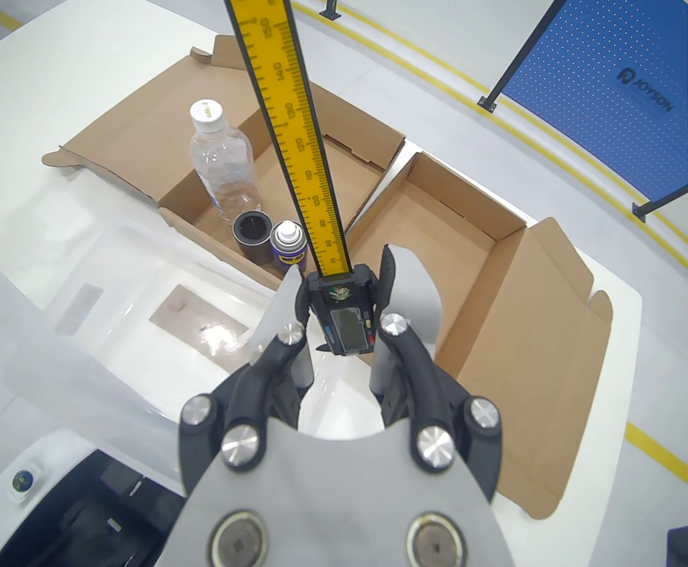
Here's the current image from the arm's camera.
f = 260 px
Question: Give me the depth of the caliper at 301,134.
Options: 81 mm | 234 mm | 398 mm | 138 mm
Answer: 81 mm

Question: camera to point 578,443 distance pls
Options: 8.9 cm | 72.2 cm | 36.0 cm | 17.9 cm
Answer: 36.0 cm

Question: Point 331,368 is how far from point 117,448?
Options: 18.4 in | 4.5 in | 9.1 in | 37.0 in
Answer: 9.1 in

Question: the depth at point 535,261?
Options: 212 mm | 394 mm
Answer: 394 mm

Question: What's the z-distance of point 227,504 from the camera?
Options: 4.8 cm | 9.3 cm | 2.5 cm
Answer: 4.8 cm

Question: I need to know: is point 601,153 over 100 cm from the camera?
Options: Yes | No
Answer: Yes

